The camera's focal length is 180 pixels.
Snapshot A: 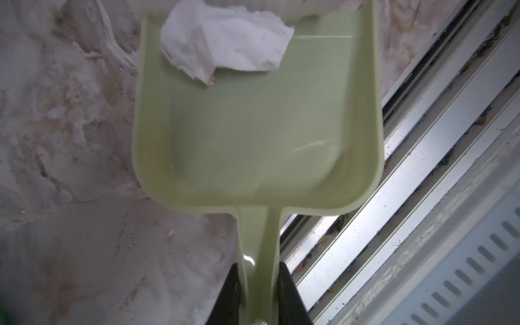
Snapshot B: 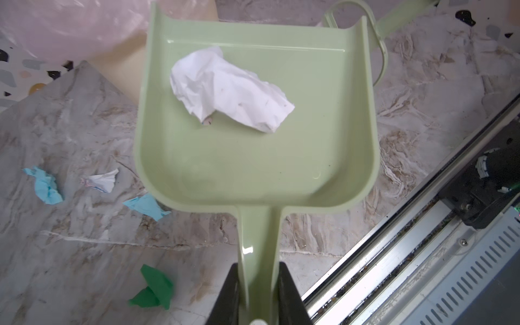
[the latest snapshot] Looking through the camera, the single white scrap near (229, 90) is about 10.9cm away.
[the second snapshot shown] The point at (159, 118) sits 10.4cm from the camera.
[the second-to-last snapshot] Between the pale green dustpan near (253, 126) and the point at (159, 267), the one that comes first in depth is the pale green dustpan near (253, 126).
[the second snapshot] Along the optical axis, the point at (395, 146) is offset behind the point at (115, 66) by 12.2cm.
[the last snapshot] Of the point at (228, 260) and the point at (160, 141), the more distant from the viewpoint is the point at (228, 260).
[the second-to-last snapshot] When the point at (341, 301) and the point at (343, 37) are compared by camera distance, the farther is the point at (341, 301).
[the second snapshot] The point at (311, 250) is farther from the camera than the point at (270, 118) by 18.7cm.
